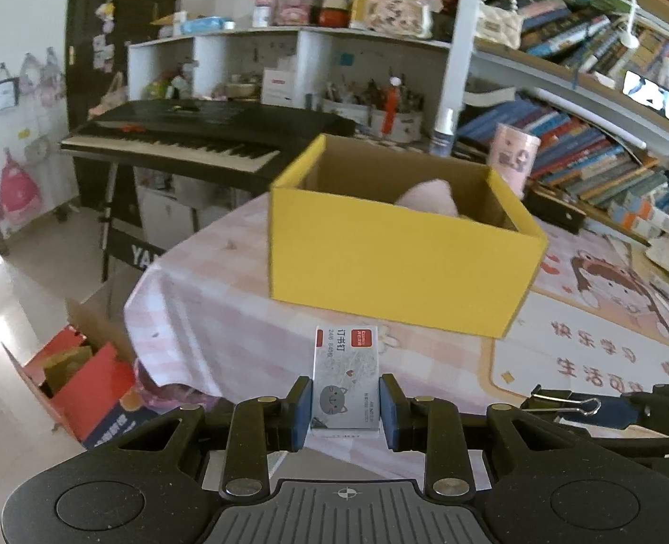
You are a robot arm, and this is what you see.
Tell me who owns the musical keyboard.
Can't tell from the photo.
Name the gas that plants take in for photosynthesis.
Carbon dioxide
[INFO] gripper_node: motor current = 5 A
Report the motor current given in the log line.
The motor current is 5 A.
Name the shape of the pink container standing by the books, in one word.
Cylinder
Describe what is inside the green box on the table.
The box is yellow, with something pale pink inside.
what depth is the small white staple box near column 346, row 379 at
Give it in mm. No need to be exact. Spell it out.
one hundred forty-five millimetres
